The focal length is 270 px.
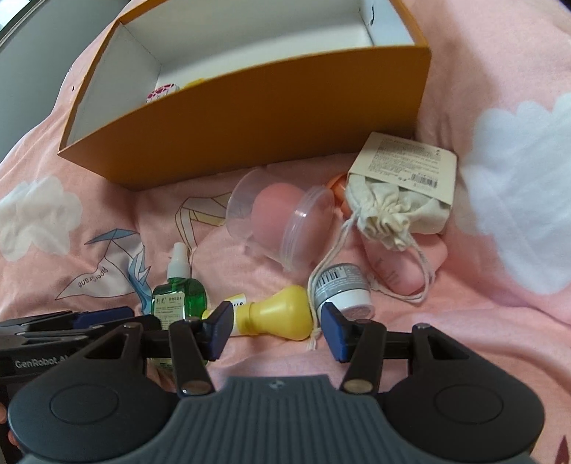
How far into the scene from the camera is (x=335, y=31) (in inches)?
10.52

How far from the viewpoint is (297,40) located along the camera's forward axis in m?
0.277

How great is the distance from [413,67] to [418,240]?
10.8 centimetres

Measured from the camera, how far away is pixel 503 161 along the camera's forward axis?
0.123 metres

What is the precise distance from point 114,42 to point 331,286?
0.370 metres

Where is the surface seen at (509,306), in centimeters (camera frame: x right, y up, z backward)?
(14.9, -4.7, -13.2)

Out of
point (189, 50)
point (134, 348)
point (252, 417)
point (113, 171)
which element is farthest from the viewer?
point (189, 50)

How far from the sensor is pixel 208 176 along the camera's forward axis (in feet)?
0.858

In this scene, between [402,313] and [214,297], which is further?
[214,297]

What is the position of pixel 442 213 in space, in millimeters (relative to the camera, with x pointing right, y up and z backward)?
(96, 12, -148)

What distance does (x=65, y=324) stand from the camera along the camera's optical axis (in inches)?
6.54

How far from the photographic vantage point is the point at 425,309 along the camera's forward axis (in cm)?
17.1

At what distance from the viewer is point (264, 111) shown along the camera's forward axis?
0.570ft

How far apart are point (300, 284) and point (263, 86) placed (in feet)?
0.471

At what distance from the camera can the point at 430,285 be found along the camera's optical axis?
0.166 meters

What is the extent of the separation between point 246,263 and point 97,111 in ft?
0.764

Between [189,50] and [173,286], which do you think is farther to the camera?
[189,50]

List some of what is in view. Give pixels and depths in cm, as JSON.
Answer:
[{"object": "bedspread", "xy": [484, 86], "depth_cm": 12.2}, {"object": "round case", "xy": [282, 223], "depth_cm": 18.6}, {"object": "drawstring pouch", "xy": [396, 215], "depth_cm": 14.5}, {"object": "small tube", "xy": [282, 310], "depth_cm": 17.7}, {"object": "box", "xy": [282, 116], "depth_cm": 18.1}]
